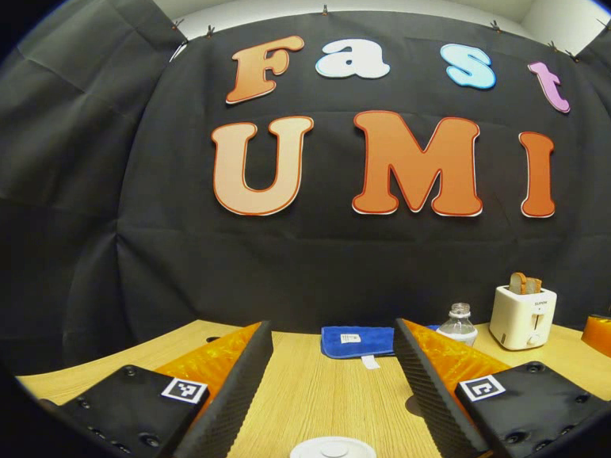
- What is the distance between the camera and the folded blue towel at [350, 341]? Roughly is fine. Spell it out.
- Sixty centimetres.
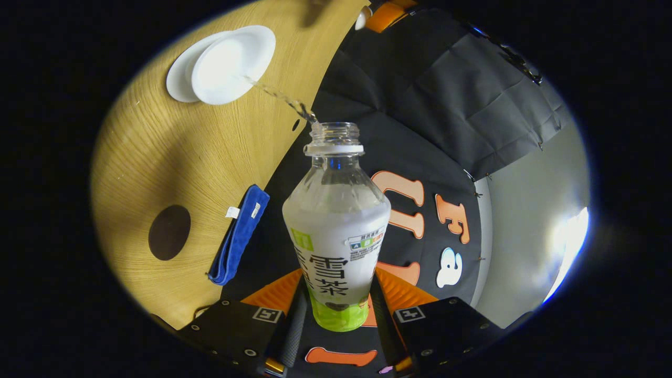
- What is the distance between the camera and point [322, 239]? Roughly is fine. Spell it out.
- Seven centimetres.
